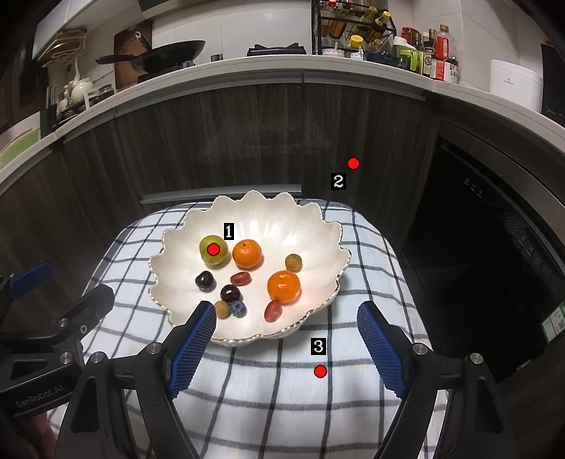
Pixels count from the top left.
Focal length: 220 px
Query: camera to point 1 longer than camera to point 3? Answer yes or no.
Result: Yes.
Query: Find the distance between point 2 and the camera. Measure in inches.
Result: 24.4 inches.
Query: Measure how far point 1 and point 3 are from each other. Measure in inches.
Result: 9.1 inches.
